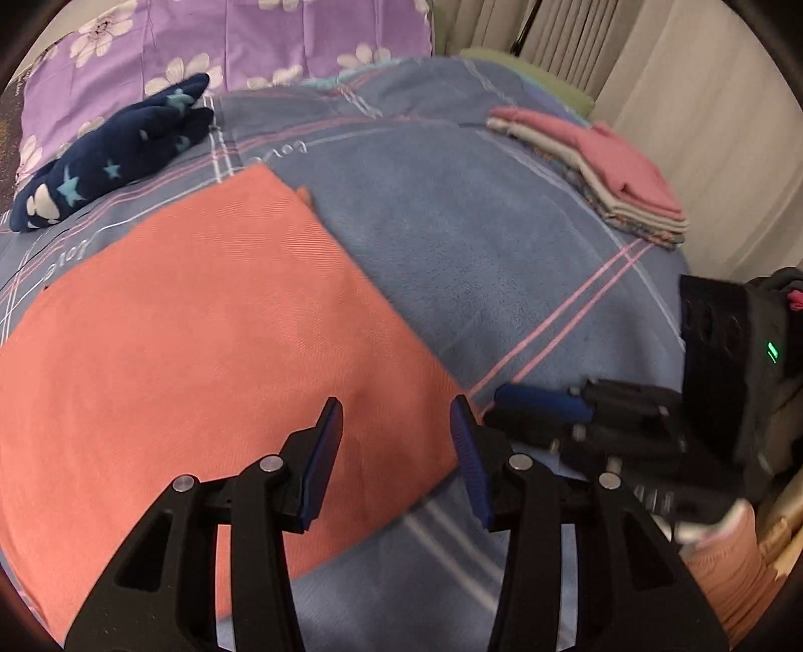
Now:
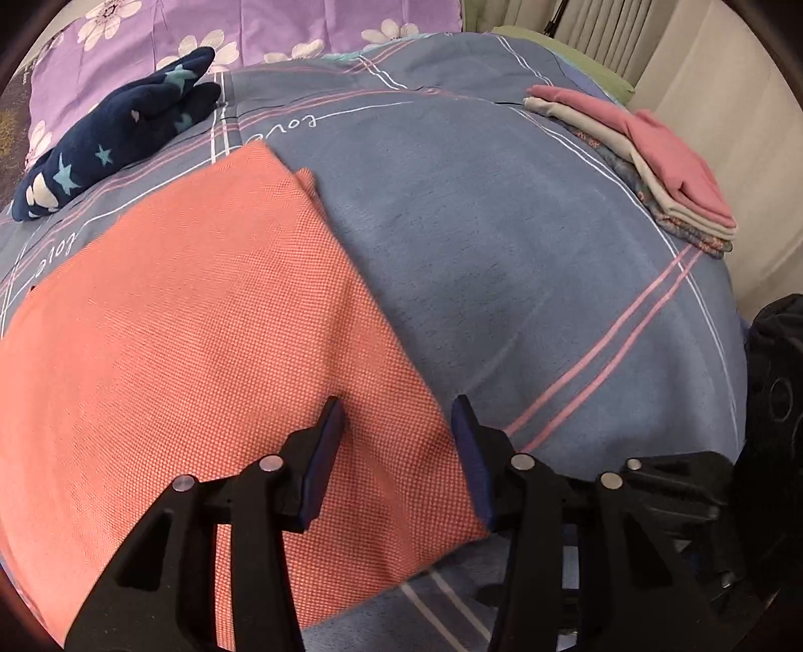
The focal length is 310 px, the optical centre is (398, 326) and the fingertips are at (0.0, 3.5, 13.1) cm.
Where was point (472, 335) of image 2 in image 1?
[443, 311]
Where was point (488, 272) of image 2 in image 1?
[455, 264]
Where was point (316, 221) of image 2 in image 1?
[317, 230]
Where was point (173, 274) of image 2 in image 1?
[189, 276]
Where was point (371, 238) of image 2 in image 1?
[363, 243]
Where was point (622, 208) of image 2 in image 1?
[570, 211]
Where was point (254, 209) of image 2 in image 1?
[262, 221]
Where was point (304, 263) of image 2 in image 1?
[309, 264]
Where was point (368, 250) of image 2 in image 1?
[361, 252]
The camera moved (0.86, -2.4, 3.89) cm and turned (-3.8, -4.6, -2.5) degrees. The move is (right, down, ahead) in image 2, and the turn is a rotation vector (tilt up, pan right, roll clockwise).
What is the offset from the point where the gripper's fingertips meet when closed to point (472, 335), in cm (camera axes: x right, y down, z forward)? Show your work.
Same point in image 1: (443, 311)
Lens distortion: small
Corrected for the turn = (443, 311) rotated by (3.8, 4.6, 2.5) degrees = (470, 292)
Shift in y = 292 - 335 = -43 px
Pixels from centre = 292 - 326 = -34 px
Depth = (focal length * move down - pixels from centre * move ahead) / shift = (310 * (-2.4) - (-34) * 3.89) / (-43) = (-744 - (-132.26)) / (-43) = -611.74 / (-43) = 14.2 cm
Right of the camera = (x - centre x) * depth / focal length = (472 - 398) * 14.2 / 310 = 3.4 cm
Down from the camera = (y - centre y) * depth / focal length = (335 - 326) * 14.2 / 310 = 0.4 cm
Offset = (right, down, depth) - fingertips = (3.4, 0.4, 14.2) - (0.0, 3.5, 13.1) = (3.4, -3.1, 1.1) cm
Would the fingertips close on that exact spot? no
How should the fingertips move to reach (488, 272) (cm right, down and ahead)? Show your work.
Same point in image 1: (455, 264)
Lens distortion: small
Corrected for the turn = (455, 264) rotated by (3.8, 4.6, 2.5) degrees = (486, 244)
Shift in y = 244 - 272 = -28 px
Pixels from centre = 244 - 326 = -82 px
Depth = (focal length * move down - pixels from centre * move ahead) / shift = (310 * (-2.4) - (-82) * 3.89) / (-28) = (-744 - (-318.98)) / (-28) = -425.02 / (-28) = 15.2 cm
Right of the camera ≈ 4.6 cm
Down from the camera ≈ -2.8 cm
Offset = (right, down, depth) - fingertips = (4.6, -2.8, 15.2) - (0.0, 3.5, 13.1) = (4.6, -6.3, 2.1) cm
Would the fingertips close on that exact spot? no
